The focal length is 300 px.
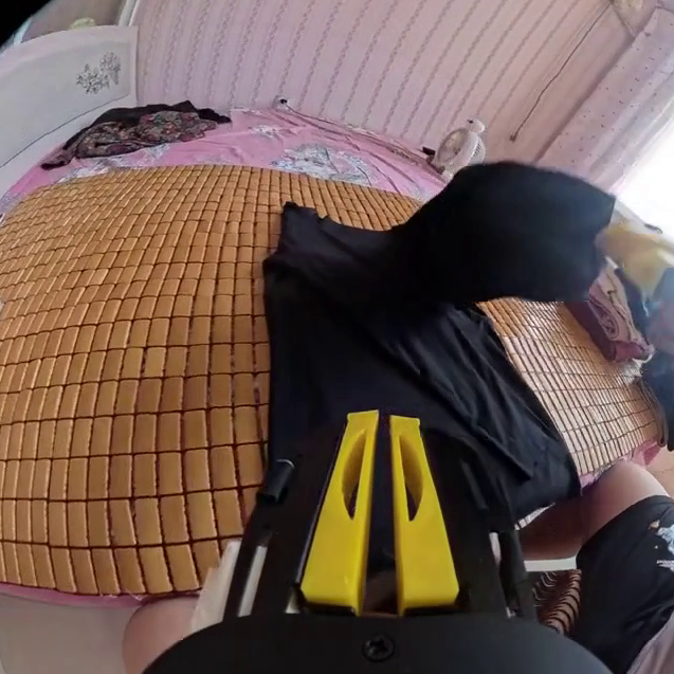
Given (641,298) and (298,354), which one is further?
(641,298)

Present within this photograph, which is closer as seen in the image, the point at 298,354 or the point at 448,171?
the point at 298,354

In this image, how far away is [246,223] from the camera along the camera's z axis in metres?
0.516

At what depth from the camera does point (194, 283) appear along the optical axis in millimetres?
391

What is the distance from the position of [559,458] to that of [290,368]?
0.394 meters

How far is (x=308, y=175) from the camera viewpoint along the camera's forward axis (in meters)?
0.780

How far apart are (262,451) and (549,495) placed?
14.76 inches

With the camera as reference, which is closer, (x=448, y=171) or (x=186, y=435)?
(x=186, y=435)

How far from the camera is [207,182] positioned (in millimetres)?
622

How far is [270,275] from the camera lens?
0.421 metres

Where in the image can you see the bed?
(90, 341)

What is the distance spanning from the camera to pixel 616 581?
168 millimetres

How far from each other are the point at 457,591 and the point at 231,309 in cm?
37.2

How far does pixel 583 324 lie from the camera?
67.5cm

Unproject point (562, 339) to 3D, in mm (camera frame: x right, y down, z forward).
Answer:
(526, -23, 579)

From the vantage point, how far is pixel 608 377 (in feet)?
1.823

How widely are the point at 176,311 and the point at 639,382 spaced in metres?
1.128

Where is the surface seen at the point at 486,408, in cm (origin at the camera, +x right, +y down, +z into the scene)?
(19.6, 8.9, 35.0)
